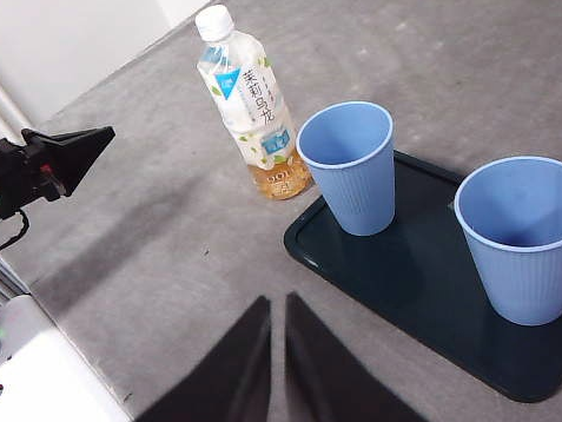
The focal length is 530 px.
Please report the distance between the lens and point (559, 278).
[A] 1523 mm [B] 350 mm [C] 730 mm [D] 167 mm
B
Can you tell how much farther the camera is from point (240, 14) than from point (242, 211)?
[A] 313 mm [B] 166 mm
A
Give the 3D distance separating point (559, 278) and point (407, 202).
[A] 181 mm [B] 125 mm
A
Seen from the camera, which is farther off, point (105, 18) or point (407, 202)?
[A] point (407, 202) [B] point (105, 18)
B
At what distance from the camera does point (266, 263) appear?
[A] 1007 mm [B] 519 mm [C] 3788 mm [D] 1953 mm
B
need distance point (266, 263) to point (55, 386)
[A] 154 mm [B] 105 mm [C] 224 mm
C
How far is point (55, 386) from where the picture was taken?
[A] 823 mm [B] 500 mm
B
